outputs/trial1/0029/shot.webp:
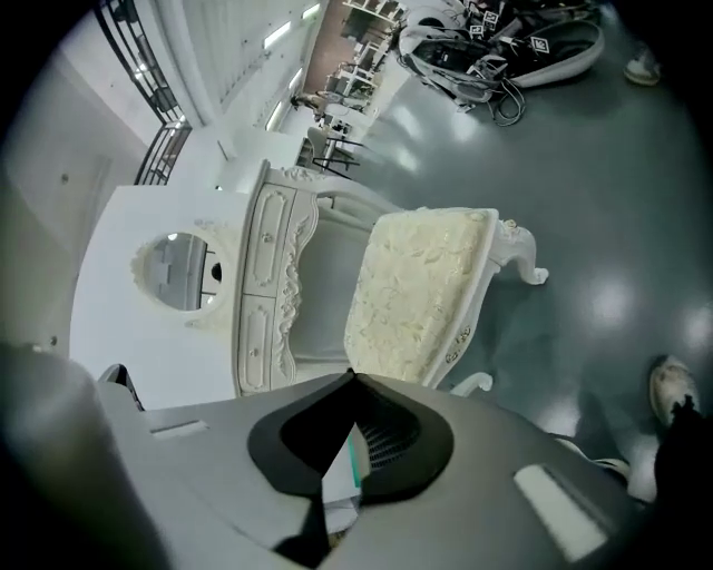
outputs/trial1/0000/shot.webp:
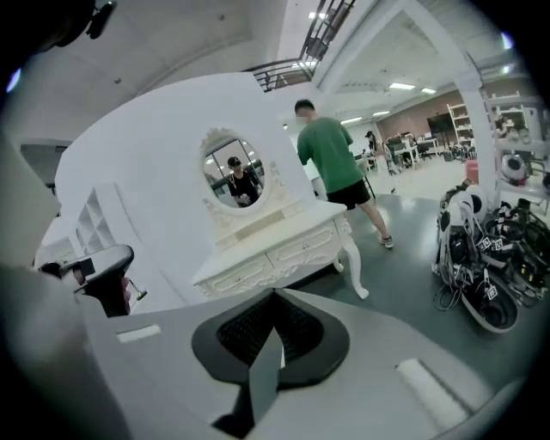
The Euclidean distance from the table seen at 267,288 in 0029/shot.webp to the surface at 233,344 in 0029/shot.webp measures 23.3 cm.
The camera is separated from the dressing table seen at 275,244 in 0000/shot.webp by 63.6 cm.
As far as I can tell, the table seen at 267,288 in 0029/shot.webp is 54.8 cm from the camera.
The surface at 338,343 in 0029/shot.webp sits 107.6 cm from the camera.
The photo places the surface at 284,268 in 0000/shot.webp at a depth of 69.5 cm.
